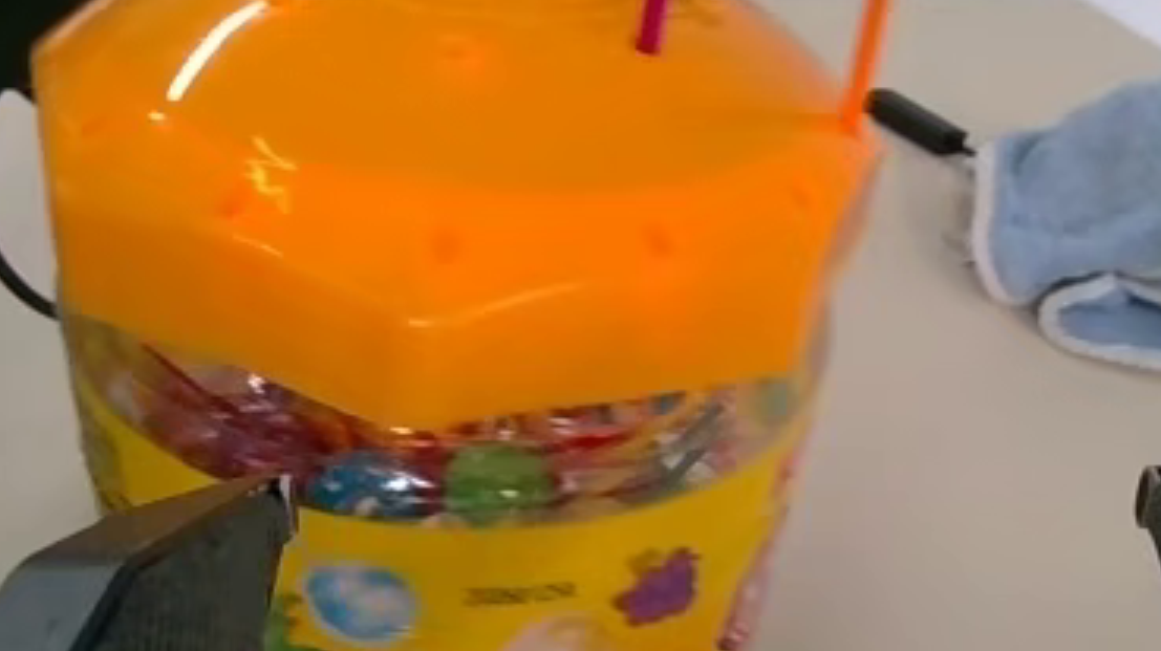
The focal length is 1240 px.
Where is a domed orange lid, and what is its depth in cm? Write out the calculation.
Pixel: (416, 92)
Edges: (50, 204), (832, 113)
Apparent size = sqrt((832 - 50)**2 + (204 - 113)**2) = 787 px
Real size ~ 11.6 cm
Distance from the camera = focal length * real size / apparent size = 1240 * 11.6 / 787 = 18.3 cm
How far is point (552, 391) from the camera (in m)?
0.170
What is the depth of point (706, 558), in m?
0.209
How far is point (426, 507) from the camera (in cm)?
18.4
